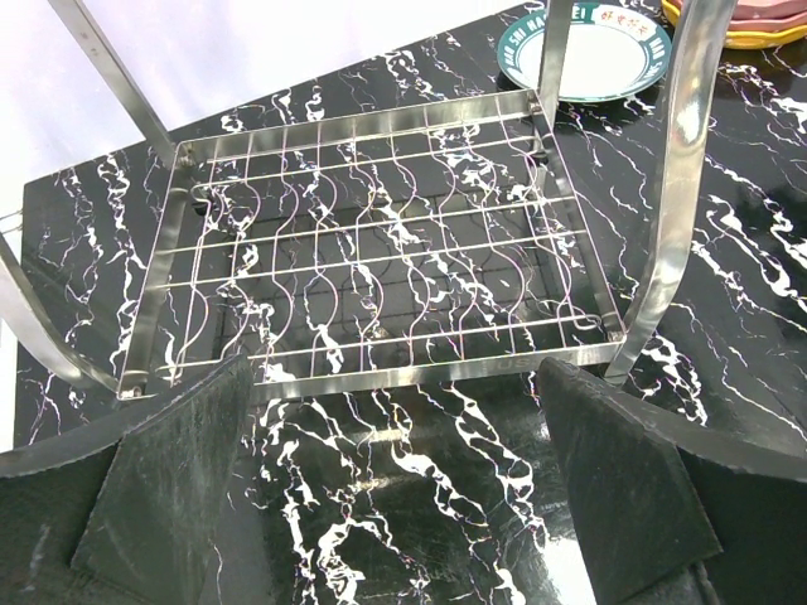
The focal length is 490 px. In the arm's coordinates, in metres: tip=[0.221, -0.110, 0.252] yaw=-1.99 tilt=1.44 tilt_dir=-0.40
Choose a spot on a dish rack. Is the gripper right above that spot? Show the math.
Dish rack: at (401, 246)
Going straight down, the gripper lands at: (444, 516)
Error right in the picture ≈ -0.034 m
Error up in the picture ≈ 0.252 m
Picture right, in the arm's axes = (cos(yaw), sin(yaw)) = (cos(-1.99), sin(-1.99)) = (-0.407, -0.913)
Picture up, in the arm's axes = (-sin(yaw), cos(yaw)) = (0.913, -0.407)
Move = error right * picture right + error up * picture up = -0.034 * (-0.407, -0.913) + 0.252 * (0.913, -0.407) = (0.244, -0.072) m
New position = tip + move = (0.221, -0.110) + (0.244, -0.072) = (0.465, -0.182) m
Length of the move = sqrt(0.244^2 + (-0.072)^2) = 0.254 m
Lined up (within 0.02 m)? 0.254 >= 0.02, so no
